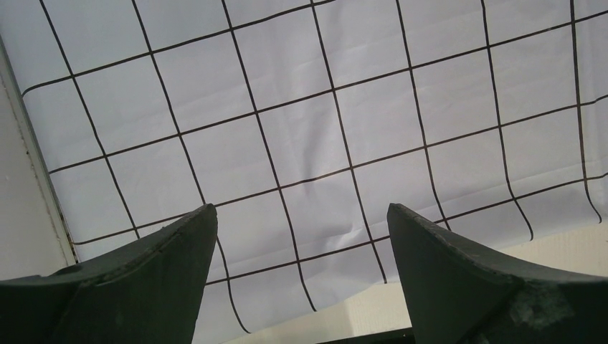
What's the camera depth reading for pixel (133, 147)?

318 mm

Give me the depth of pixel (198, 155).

322 mm

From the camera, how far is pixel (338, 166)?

329 mm

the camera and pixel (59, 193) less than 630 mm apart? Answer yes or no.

yes

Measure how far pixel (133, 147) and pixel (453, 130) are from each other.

336 mm

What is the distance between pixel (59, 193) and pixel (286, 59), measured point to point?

281 mm

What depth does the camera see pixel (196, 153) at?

321 mm

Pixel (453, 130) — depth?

325 mm

